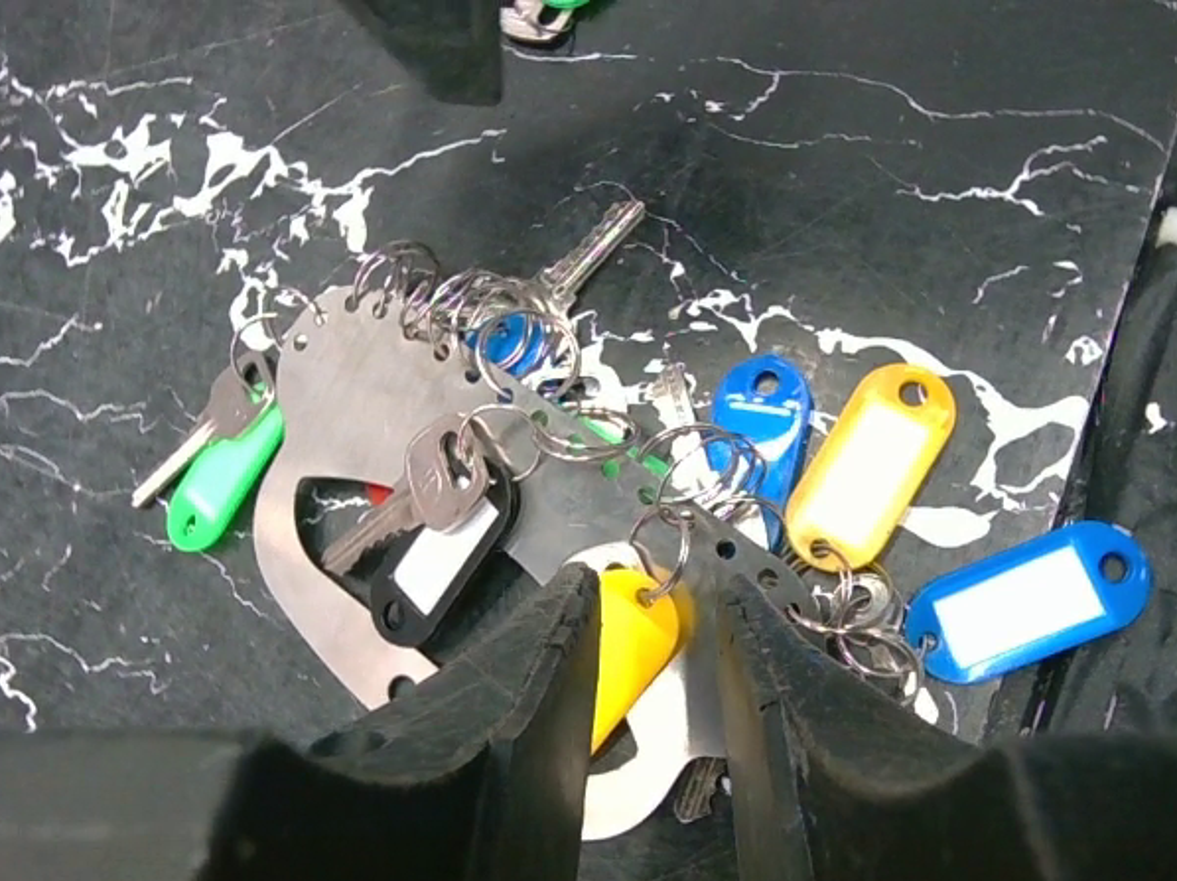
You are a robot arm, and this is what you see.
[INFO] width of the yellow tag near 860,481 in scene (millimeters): 21
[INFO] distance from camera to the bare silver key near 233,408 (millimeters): 220
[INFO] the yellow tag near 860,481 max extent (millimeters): 49
